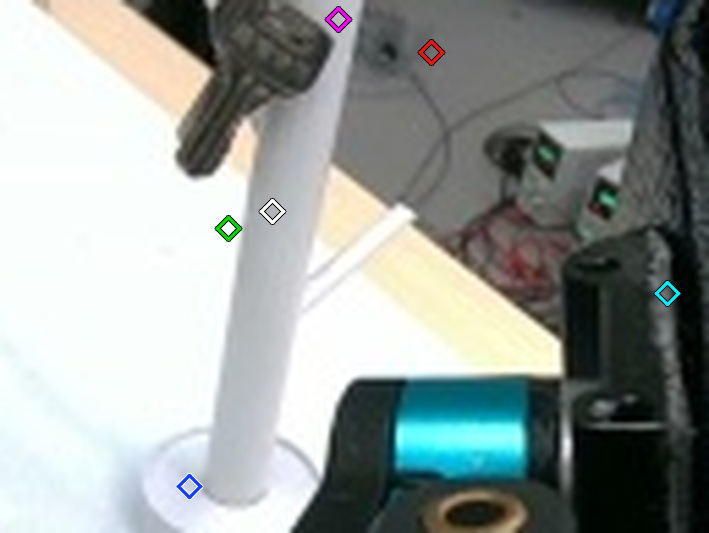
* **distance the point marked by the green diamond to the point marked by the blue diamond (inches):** 7
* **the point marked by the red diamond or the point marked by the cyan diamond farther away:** point marked by the red diamond
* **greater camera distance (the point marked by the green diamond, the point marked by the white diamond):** point marked by the green diamond
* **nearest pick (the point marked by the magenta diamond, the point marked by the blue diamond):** point marked by the magenta diamond
